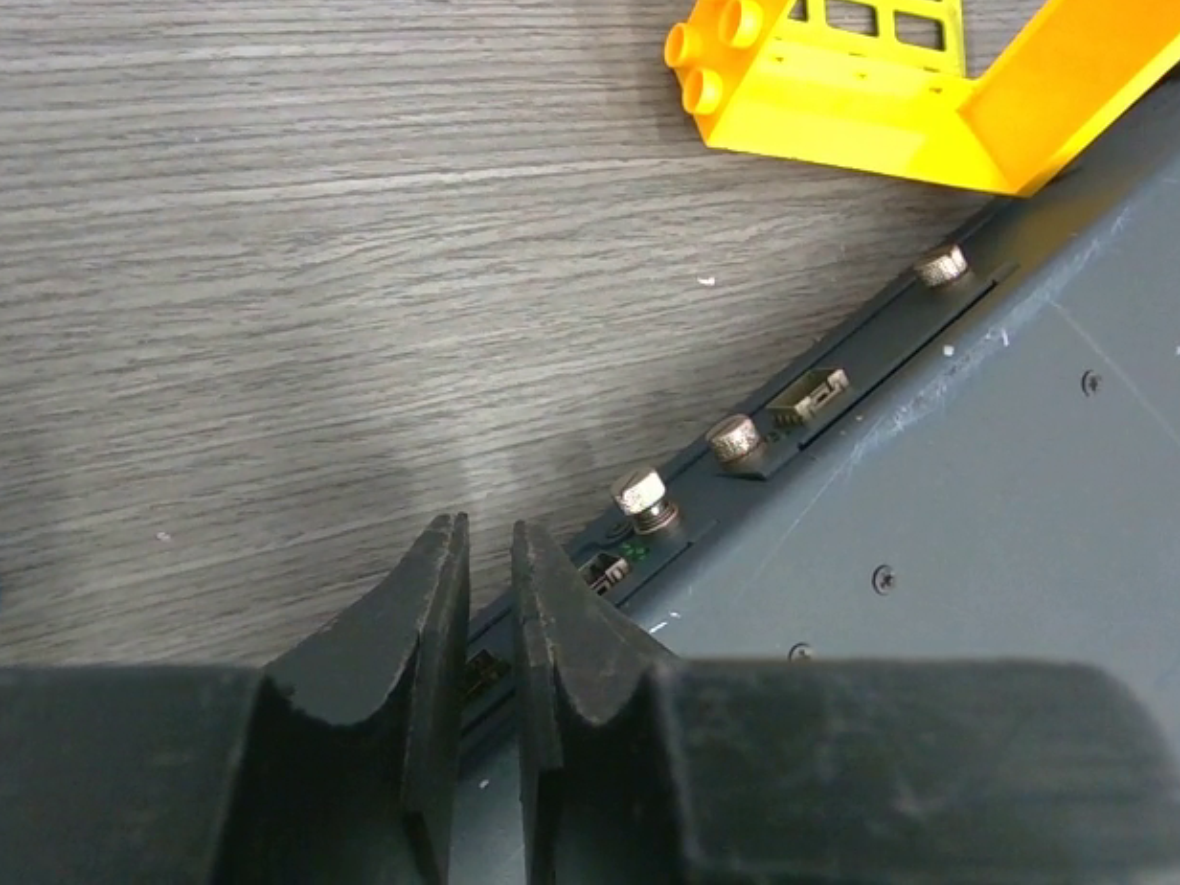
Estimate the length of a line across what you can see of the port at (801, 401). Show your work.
Real span ≈ 1.7 cm
Endpoints: (776, 422), (840, 370)
Span in the image = √((840 - 776)² + (422 - 370)²) = 82 px
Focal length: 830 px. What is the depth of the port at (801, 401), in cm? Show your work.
Depth = focal length × real span / span in the image = 830 × 1.7 / 82 = 17.2 cm
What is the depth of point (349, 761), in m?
0.048
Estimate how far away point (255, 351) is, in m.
0.163
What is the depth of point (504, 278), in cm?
17.9
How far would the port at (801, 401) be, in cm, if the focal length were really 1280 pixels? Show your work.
Depth = focal length × real span / span in the image = 1280 × 1.7 / 82 = 26.5 cm
